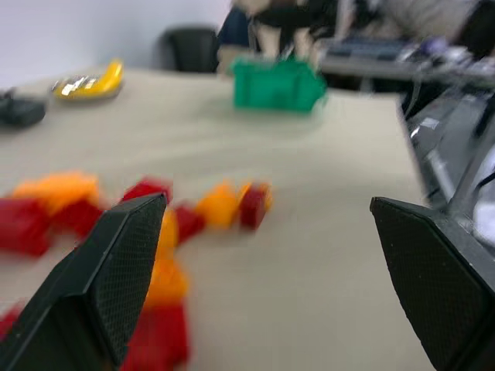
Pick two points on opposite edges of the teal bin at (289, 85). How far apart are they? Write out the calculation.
True span ≈ 15.5 cm
Edges: (234, 85), (326, 85)
Apparent span = 326 - 234 = 92 px
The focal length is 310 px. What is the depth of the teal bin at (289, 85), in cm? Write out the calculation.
Depth = focal length · true span / apparent span = 310 · 15.5 / 92 = 52.2 cm
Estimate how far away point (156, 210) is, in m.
0.094
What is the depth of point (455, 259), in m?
0.064
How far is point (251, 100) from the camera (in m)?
0.540
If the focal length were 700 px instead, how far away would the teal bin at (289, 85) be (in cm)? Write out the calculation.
Depth = focal length · true span / apparent span = 700 · 15.5 / 92 = 117.9 cm
